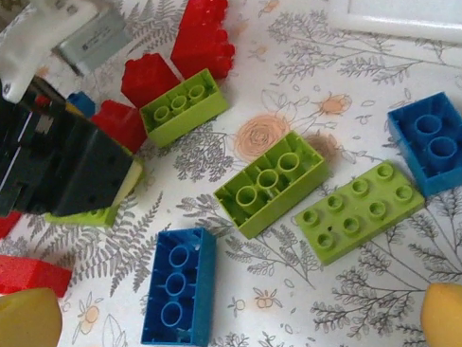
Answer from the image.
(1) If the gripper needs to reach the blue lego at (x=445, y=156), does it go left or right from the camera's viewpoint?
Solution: right
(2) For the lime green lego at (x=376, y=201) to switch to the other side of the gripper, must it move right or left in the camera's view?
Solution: left
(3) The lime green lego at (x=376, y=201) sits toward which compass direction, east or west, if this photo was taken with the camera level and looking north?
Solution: east
